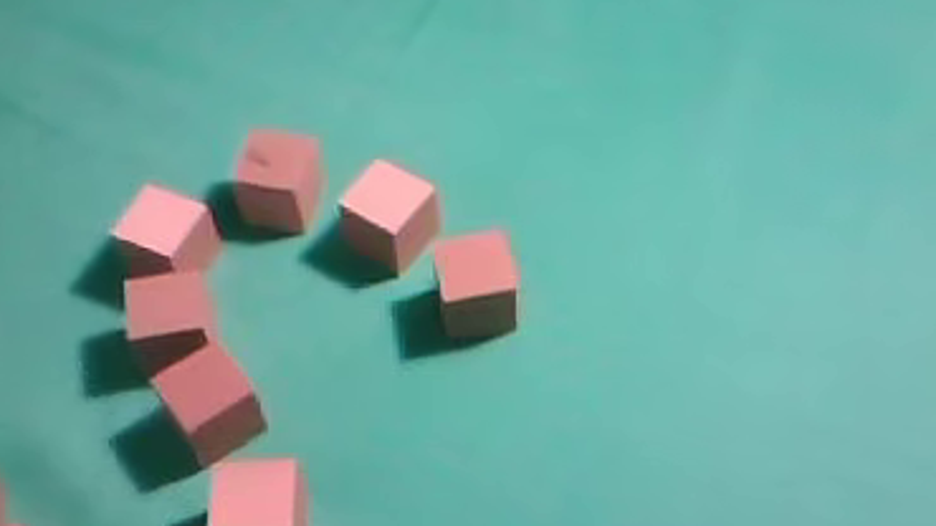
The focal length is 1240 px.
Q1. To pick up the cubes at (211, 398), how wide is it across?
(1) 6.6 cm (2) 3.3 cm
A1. 2

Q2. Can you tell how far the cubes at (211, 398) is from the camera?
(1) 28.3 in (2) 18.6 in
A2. 2

